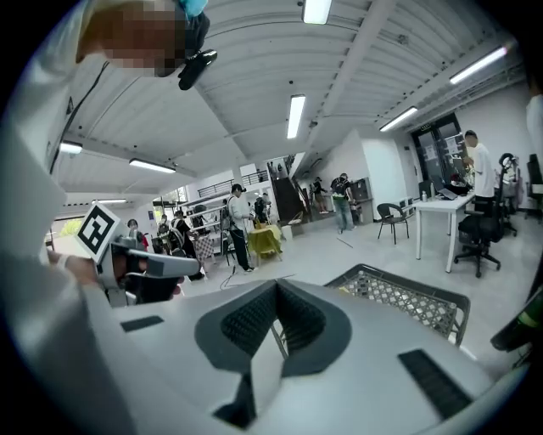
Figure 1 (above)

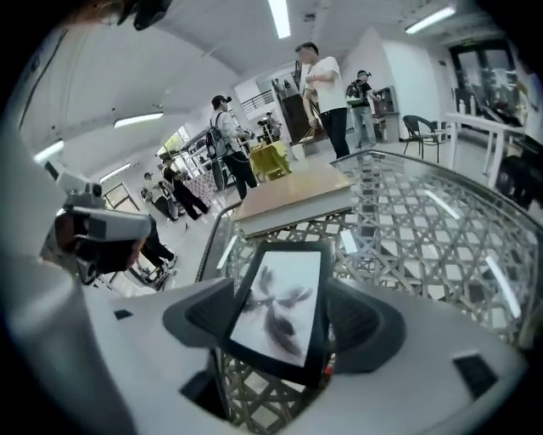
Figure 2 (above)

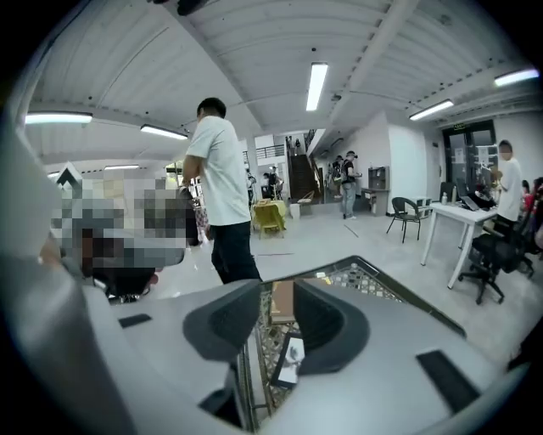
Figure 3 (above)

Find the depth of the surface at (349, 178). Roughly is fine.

~2.8 meters.

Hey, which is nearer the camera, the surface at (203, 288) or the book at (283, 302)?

The book at (283, 302).

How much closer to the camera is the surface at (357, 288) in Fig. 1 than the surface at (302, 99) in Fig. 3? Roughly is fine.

1.7 meters.

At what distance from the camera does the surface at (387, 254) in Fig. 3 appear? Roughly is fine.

~1.4 meters.

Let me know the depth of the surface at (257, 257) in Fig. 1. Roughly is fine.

~2.7 meters.

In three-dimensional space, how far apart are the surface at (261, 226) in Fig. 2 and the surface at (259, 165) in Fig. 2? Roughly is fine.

~2.1 meters.

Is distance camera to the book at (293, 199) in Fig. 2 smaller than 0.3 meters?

Yes.

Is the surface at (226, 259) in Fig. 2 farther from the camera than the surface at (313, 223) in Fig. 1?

No.

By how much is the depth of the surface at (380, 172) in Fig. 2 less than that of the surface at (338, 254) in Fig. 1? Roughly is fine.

1.8 meters.

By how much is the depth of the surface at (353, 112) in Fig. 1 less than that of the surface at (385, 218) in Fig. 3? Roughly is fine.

0.4 meters.

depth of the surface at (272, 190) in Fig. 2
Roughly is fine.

~0.3 meters.

